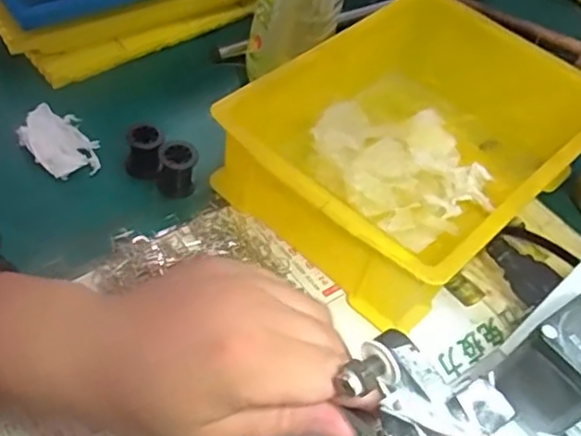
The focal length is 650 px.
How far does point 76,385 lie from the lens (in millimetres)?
261

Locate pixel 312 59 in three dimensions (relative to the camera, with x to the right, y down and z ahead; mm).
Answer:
(12, -109, 465)

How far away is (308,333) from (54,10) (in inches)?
13.13

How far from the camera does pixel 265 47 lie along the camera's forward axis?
505 millimetres

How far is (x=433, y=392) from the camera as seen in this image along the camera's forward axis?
0.25m

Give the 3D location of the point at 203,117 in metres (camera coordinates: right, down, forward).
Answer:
(-0.080, -0.089, 0.578)

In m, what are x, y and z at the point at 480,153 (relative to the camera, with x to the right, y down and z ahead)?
(0.146, -0.050, 0.541)

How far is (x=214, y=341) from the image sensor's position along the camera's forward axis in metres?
0.25

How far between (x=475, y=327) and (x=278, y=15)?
0.843ft

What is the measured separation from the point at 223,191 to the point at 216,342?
8.82 inches

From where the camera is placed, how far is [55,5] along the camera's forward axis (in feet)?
1.53

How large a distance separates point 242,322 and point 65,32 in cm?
33.5

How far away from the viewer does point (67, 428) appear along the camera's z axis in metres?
0.34

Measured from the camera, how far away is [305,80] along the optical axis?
471 millimetres

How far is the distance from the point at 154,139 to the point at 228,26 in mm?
186

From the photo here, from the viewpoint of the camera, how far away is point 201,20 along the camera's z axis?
0.57 meters

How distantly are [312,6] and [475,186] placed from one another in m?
0.17

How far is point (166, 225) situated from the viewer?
1.439 feet
